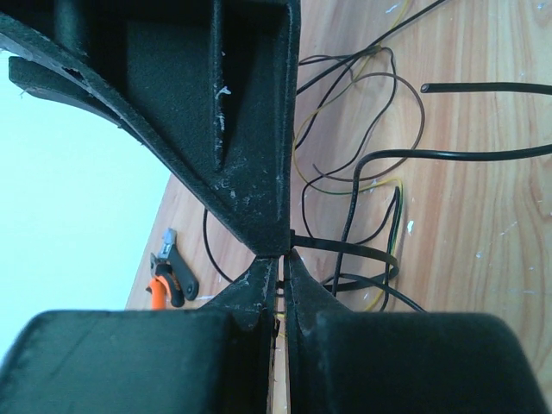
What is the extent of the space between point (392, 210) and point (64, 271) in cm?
59.1

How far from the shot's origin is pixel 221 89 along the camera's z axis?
0.102 m

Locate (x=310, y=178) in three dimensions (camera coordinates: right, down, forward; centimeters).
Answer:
(2.4, -2.6, 27.9)

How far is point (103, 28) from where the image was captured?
0.094 meters

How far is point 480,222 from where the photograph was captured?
15.5 cm

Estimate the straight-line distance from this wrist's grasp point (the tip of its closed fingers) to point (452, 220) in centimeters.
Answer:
8.9

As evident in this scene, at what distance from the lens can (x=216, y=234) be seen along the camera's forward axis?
1.289ft

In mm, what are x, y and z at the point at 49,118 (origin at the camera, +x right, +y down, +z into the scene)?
(-409, -161, 587)

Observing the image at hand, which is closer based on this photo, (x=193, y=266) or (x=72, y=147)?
(x=193, y=266)

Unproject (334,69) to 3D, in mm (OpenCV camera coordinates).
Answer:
(49, -129, 308)

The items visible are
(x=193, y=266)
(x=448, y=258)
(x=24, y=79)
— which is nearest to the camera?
(x=24, y=79)

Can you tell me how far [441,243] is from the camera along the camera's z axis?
0.167 metres

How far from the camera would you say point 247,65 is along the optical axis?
105mm

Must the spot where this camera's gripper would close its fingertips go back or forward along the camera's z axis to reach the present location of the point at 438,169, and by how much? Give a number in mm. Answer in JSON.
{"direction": "forward", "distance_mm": 34}

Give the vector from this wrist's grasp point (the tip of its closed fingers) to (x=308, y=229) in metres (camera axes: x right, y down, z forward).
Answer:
(0.021, -0.004, 0.107)

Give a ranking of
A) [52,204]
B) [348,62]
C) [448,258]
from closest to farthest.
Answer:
[448,258], [348,62], [52,204]

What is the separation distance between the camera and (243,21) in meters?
0.101

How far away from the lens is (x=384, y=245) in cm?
19.5

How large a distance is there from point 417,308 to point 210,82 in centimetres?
13.8

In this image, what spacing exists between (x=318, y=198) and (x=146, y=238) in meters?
0.499

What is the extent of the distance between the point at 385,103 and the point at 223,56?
16.5cm

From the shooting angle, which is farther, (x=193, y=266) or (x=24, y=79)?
(x=193, y=266)

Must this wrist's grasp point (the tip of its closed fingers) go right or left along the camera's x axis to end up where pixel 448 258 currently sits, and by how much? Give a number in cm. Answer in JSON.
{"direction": "right", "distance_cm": 8.1}

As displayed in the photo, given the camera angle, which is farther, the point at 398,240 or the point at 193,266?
the point at 193,266

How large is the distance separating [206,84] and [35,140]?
0.621m

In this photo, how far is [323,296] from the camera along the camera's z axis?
3.50 inches

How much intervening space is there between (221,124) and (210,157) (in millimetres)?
11
